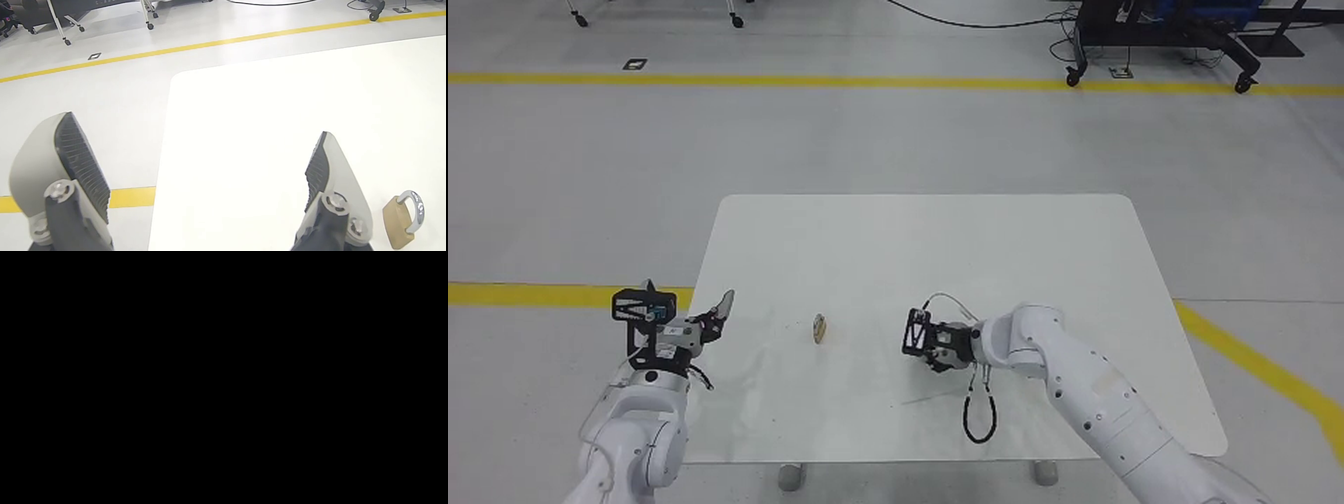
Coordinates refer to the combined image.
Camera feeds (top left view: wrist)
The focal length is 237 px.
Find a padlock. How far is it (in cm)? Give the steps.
Position in the image: (403, 221)
Edge pixels: (397, 195), (412, 240)
Apparent size = √((412 - 397)² + (240 - 195)²) = 47 px
True size ≈ 4.5 cm
Depth = focal length · true size / apparent size = 237 · 4.5 / 47 = 22.7 cm
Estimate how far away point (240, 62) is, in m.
1.85
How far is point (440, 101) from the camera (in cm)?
35.4
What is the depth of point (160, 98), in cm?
168.3
